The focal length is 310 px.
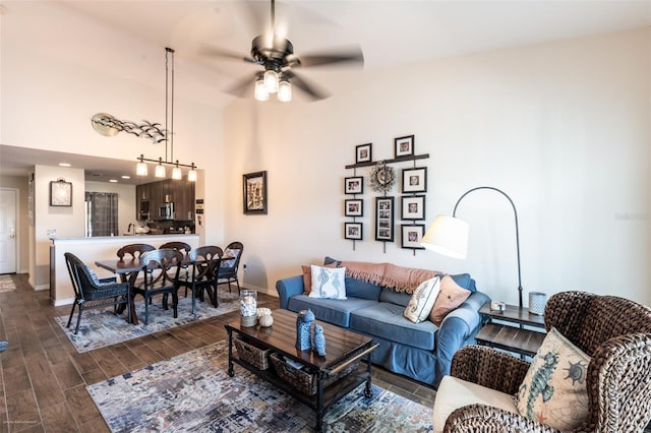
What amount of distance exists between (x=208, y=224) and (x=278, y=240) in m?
1.78

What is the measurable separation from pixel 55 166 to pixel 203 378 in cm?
535

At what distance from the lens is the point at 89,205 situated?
25.9 ft

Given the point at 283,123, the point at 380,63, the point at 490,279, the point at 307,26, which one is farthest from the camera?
the point at 283,123

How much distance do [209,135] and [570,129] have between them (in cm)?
560

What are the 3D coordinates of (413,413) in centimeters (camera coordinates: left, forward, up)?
(-61, 214, -138)

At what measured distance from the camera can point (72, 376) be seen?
2.57 meters

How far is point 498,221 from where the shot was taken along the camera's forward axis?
3072 mm

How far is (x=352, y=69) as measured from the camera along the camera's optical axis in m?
2.32

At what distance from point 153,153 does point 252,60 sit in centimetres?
388

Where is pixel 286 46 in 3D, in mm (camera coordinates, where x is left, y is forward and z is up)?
(270, 2117, 1175)

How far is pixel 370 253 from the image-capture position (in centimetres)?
396

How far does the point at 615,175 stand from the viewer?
100 inches

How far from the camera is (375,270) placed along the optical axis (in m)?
3.60

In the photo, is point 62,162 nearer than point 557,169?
No

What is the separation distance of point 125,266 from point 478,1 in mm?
4592

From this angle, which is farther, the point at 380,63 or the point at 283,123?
the point at 283,123

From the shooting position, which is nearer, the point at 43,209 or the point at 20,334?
the point at 20,334

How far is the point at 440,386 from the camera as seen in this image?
1.65m

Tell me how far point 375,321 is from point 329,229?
5.91 ft

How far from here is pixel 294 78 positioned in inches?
97.0

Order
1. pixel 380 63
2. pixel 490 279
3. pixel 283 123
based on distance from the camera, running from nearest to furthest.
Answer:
pixel 490 279
pixel 380 63
pixel 283 123

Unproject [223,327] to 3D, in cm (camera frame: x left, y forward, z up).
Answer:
(123, 370, -134)
